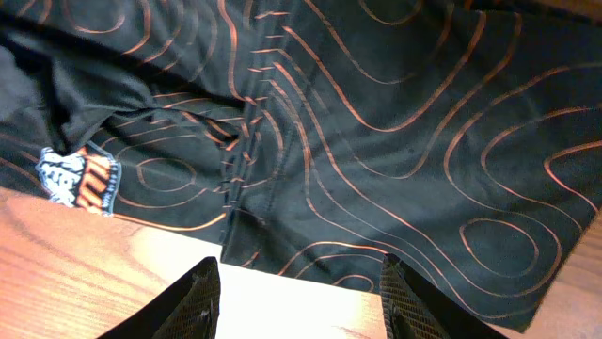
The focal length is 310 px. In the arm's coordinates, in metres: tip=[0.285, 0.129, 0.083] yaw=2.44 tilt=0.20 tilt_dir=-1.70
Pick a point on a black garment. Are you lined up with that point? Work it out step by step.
Black garment: at (333, 133)
Going straight down, the gripper lands at: (316, 185)
Offset right in the picture: about 0.009 m
Offset up in the picture: about 0.033 m
Picture right, in the arm's axes = (cos(yaw), sin(yaw)) = (cos(2.44), sin(2.44)) = (-0.764, 0.645)
Picture up, in the arm's axes = (-sin(yaw), cos(yaw)) = (-0.645, -0.764)
Move = offset right * picture right + offset up * picture up = 0.009 * (-0.764, 0.645) + 0.033 * (-0.645, -0.764) = (-0.028, -0.019) m
New position = tip + move = (0.285, 0.129) + (-0.028, -0.019) = (0.257, 0.110) m
Distance to move = sqrt((-0.028)^2 + (-0.019)^2) = 0.034 m
Lined up (within 0.02 m)? 0.034 >= 0.02, so no
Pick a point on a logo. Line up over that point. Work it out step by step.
Logo: at (80, 175)
Going straight down, the gripper lands at: (316, 185)
Offset right in the picture: about -0.157 m
Offset up in the picture: about 0.002 m
Picture right, in the arm's axes = (cos(yaw), sin(yaw)) = (cos(2.44), sin(2.44)) = (-0.764, 0.645)
Picture up, in the arm's axes = (-sin(yaw), cos(yaw)) = (-0.645, -0.764)
Move = offset right * picture right + offset up * picture up = -0.157 * (-0.764, 0.645) + 0.002 * (-0.645, -0.764) = (0.119, -0.103) m
New position = tip + move = (0.285, 0.129) + (0.119, -0.103) = (0.404, 0.026) m
Distance to move = sqrt(0.119^2 + (-0.103)^2) = 0.157 m
Lined up before moving (within 0.02 m)? 0.157 >= 0.02, so no
